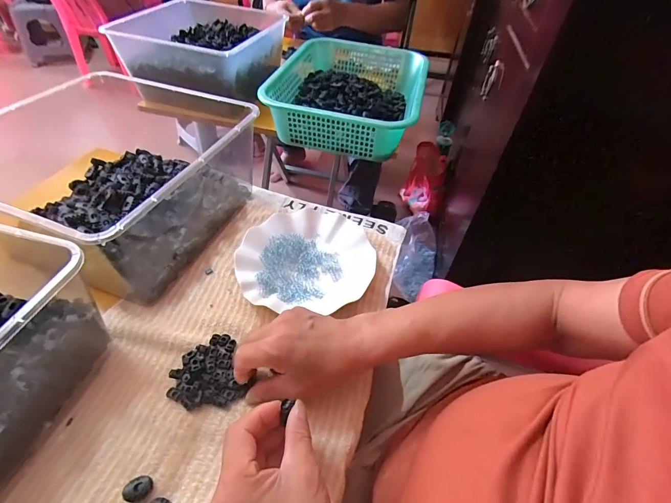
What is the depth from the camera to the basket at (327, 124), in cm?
76.7
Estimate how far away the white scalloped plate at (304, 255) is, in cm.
47.8
